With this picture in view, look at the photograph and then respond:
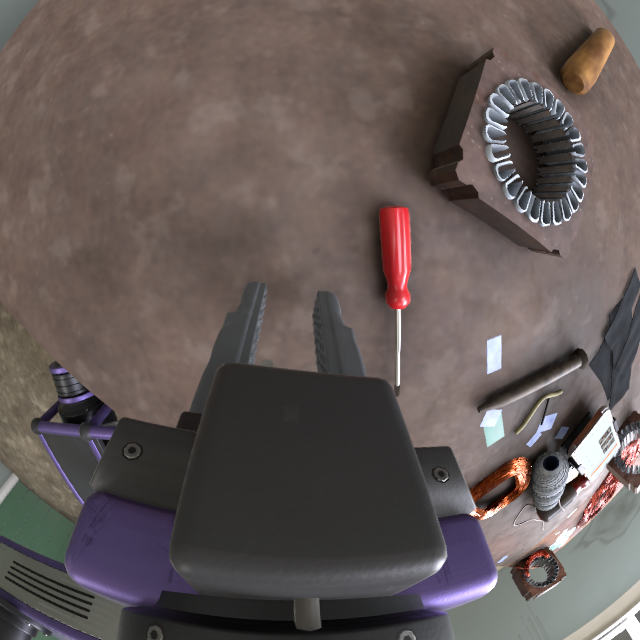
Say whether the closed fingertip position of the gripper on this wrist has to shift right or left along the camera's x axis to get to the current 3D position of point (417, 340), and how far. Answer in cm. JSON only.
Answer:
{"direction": "right", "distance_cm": 8.6}

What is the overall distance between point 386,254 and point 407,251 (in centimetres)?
1.3

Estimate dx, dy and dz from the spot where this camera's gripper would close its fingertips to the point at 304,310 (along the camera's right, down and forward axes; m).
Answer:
(0.007, 0.005, 0.025)

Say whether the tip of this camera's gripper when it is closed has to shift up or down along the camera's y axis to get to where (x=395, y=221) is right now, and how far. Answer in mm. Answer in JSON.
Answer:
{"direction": "up", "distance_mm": 45}

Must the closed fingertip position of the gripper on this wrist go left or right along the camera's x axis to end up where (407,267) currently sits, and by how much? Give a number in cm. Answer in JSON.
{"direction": "right", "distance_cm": 6.9}

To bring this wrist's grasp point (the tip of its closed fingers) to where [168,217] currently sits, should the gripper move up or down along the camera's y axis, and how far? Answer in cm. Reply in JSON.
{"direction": "up", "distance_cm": 5.3}

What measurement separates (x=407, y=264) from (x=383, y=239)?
2.1 cm

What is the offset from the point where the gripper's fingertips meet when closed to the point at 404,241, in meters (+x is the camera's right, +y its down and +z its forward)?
(0.066, -0.035, 0.000)

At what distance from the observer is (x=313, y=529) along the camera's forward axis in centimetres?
2.7

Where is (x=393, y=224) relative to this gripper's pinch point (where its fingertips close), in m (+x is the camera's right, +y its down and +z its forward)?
(0.059, -0.044, -0.003)

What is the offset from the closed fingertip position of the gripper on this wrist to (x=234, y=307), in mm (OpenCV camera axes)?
(-38, 3, 20)

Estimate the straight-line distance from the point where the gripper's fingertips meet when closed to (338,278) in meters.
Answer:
0.038

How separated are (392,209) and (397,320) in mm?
70

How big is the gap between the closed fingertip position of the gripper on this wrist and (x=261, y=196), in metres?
0.065

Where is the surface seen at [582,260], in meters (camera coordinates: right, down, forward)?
(0.244, -0.055, 0.203)

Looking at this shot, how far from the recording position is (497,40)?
0.453 ft

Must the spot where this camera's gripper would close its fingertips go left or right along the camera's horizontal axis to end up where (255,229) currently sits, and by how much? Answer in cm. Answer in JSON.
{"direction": "left", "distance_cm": 2.2}

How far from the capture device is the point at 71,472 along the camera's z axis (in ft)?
1.366

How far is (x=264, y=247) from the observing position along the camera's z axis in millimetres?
178

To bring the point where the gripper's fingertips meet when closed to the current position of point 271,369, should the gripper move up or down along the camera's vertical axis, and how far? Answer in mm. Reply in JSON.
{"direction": "down", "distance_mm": 19}
